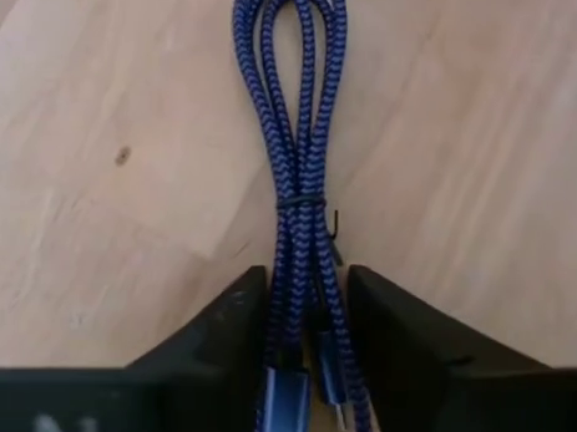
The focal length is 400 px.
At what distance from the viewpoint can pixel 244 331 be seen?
71 mm

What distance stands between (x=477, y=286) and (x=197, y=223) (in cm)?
7.8

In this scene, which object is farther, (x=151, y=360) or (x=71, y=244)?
(x=71, y=244)

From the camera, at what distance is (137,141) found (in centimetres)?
11.5

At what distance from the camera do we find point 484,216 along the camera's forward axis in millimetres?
113

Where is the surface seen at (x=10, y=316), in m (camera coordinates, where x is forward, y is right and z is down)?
(0.109, -0.078, 0.028)

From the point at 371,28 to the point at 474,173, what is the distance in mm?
51

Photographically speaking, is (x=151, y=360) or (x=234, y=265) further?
(x=234, y=265)

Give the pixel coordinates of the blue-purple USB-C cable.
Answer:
[299, 128]

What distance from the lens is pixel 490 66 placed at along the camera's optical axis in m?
0.12

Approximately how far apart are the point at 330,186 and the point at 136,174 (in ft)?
0.18

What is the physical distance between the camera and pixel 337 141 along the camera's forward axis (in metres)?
0.11

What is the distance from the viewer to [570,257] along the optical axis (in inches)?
4.41

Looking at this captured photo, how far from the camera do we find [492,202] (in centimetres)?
11.4

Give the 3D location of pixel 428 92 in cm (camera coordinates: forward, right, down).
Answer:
(11.8, 4.0, -3.5)

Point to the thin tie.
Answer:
(303,201)

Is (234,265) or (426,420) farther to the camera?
(234,265)

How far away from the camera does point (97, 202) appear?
11.3 cm

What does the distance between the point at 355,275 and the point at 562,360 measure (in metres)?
0.06
